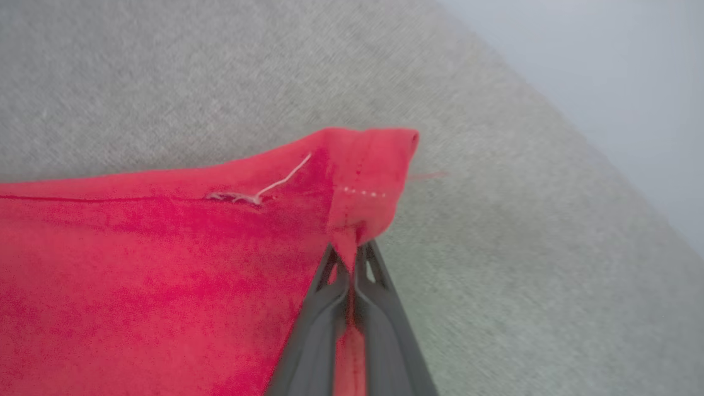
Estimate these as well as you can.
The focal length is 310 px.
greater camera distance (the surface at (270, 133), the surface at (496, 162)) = the surface at (496, 162)
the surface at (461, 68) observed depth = 8 inches
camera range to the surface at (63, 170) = 6 inches
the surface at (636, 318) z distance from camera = 7 inches
